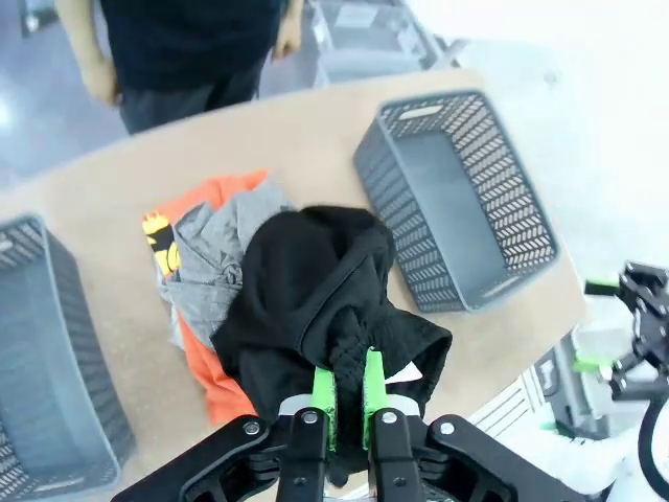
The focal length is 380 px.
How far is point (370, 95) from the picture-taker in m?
0.626

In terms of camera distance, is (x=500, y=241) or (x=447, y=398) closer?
(x=447, y=398)

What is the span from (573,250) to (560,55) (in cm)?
94.2

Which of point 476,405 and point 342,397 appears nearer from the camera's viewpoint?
point 342,397

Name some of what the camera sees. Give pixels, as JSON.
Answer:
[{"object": "black bottoms", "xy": [313, 292]}]

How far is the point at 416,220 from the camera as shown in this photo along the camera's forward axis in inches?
18.80

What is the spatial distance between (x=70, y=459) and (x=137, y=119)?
2.089 ft

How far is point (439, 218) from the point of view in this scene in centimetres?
60.7

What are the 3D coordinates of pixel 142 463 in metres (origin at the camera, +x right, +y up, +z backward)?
(-0.251, -0.280, -0.399)

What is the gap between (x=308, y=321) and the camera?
14.4cm

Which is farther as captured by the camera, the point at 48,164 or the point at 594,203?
the point at 594,203

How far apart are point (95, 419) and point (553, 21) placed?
1.967m

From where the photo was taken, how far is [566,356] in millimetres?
1719

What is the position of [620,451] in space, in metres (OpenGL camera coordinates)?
(0.514, -0.358, -0.466)

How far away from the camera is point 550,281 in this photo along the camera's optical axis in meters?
0.663

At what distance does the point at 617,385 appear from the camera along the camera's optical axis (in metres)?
0.245

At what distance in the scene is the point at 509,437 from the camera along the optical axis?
71.3 centimetres

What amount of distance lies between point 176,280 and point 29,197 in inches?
11.60
